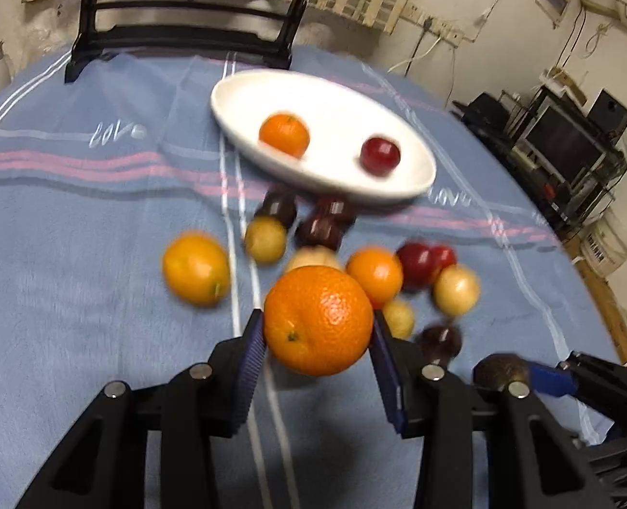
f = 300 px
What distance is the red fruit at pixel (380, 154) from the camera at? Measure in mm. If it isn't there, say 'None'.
270mm.
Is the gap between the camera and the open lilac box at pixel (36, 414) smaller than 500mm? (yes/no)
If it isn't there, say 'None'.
None
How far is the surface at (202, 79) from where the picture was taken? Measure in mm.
329mm.
